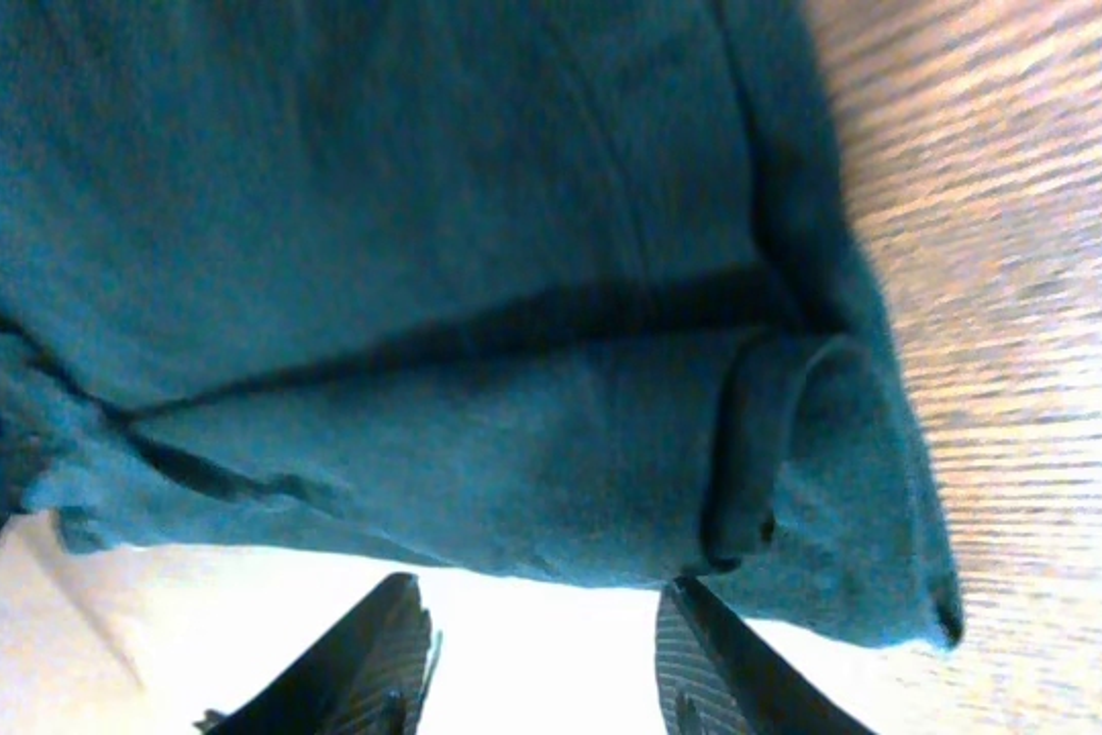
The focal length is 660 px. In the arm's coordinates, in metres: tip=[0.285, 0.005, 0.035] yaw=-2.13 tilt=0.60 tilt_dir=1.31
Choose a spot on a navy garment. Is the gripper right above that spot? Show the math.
Navy garment: pixel (403, 272)
Spot straight below the gripper: (635, 481)
Gap right in the picture ≈ -0.067 m
Gap up in the picture ≈ 0.016 m
Picture right, in the arm's axes = (cos(yaw), sin(yaw)) = (cos(-2.13), sin(-2.13)) = (-0.531, -0.848)
Picture up, in the arm's axes = (-sin(yaw), cos(yaw)) = (0.848, -0.531)
Move = gap right × picture right + gap up × picture up = -0.067 × (-0.531, -0.848) + 0.016 × (0.848, -0.531) = (0.049, 0.048) m
Target = tip + move = (0.285, 0.005) + (0.049, 0.048) = (0.334, 0.053) m
Length of the move = √(0.049² + 0.048²) = 0.069 m
Lined up (within 0.02 m)? 0.069 ≥ 0.02, so no
